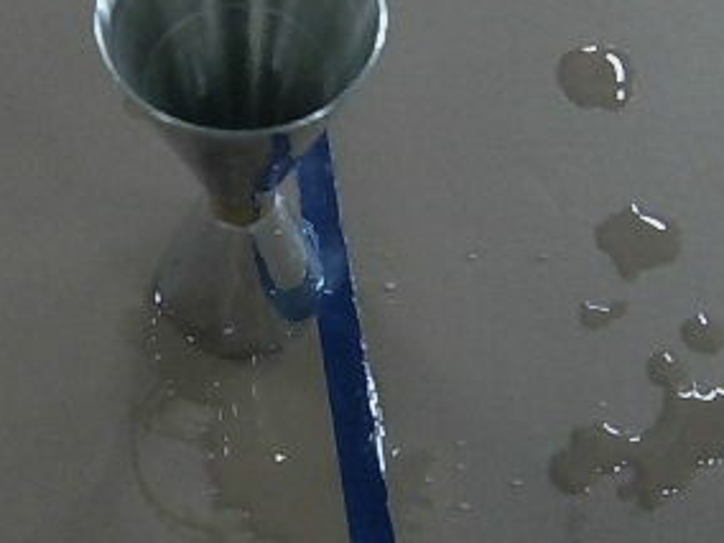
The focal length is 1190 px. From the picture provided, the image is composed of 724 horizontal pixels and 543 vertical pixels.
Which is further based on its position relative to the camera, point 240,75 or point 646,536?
point 646,536

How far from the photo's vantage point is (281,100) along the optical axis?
23.0 centimetres

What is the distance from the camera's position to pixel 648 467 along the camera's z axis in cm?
29.1

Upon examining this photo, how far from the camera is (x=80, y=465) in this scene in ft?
0.907

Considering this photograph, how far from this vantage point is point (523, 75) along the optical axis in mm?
332

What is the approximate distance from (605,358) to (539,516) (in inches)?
1.73

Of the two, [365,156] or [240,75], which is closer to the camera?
[240,75]

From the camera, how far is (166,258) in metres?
0.297

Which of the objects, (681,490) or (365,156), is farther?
(365,156)

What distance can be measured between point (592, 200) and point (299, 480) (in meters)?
0.108

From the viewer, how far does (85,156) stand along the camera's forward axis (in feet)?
1.012

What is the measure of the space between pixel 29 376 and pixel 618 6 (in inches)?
7.63

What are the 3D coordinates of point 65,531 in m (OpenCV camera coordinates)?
(-0.068, 0.060, 0.270)

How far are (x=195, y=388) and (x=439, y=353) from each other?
0.061 m

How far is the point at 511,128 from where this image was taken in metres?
0.325

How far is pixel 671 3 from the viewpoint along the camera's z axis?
1.136 ft

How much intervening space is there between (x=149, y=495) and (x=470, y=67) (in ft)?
0.480

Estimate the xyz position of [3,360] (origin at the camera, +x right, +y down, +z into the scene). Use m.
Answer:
(-0.087, 0.022, 0.284)

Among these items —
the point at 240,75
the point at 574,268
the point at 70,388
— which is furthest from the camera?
the point at 574,268

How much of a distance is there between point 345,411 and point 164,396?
44mm

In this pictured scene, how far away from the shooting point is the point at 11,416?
27.9 cm

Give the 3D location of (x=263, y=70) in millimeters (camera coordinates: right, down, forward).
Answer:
(-19, -39, 226)

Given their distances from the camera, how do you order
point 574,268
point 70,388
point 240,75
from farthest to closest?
point 574,268, point 70,388, point 240,75
